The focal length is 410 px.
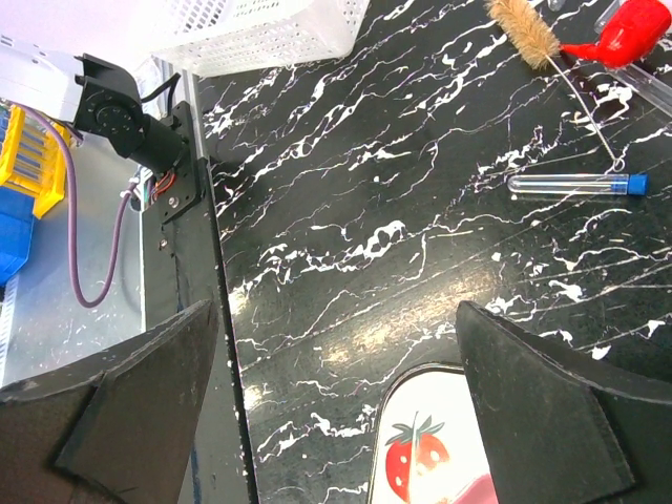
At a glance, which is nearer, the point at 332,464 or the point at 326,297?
the point at 332,464

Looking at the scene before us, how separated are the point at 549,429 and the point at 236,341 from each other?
14.25 inches

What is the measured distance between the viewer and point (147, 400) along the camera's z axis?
95 millimetres

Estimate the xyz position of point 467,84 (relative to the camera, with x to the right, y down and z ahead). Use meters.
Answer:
(0.115, -0.155, 0.368)

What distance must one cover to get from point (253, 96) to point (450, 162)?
0.31 metres

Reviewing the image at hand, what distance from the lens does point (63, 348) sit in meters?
0.57

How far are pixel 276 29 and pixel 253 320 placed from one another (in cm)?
29.3

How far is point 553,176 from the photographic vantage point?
298mm

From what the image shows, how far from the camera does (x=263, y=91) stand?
20.85 inches

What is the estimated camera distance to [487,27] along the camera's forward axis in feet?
1.24

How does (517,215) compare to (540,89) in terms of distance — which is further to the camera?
(540,89)

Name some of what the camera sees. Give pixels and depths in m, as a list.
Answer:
- brush [525, 33]: 0.335 m
- red cap [627, 37]: 0.266 m

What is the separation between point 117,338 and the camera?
512 mm

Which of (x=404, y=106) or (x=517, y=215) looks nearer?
(x=517, y=215)

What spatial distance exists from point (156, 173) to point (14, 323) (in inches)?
15.20

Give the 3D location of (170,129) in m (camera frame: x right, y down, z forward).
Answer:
(-0.226, -0.169, 0.545)

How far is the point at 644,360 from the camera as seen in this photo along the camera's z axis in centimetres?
23.9

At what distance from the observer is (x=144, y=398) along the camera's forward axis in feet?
0.31
